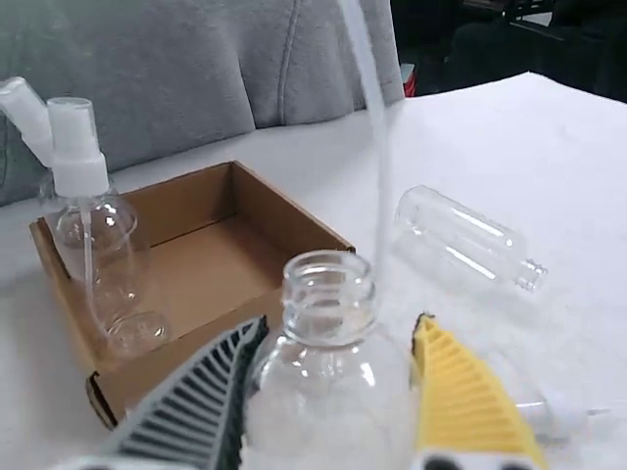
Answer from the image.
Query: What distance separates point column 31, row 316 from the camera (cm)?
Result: 29.7
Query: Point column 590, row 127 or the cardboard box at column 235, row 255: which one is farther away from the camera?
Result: point column 590, row 127
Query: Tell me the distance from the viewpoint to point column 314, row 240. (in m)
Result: 0.297
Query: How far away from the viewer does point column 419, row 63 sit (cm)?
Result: 207.2
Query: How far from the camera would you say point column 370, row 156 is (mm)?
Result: 470
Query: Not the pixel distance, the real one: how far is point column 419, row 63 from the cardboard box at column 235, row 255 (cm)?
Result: 199.4
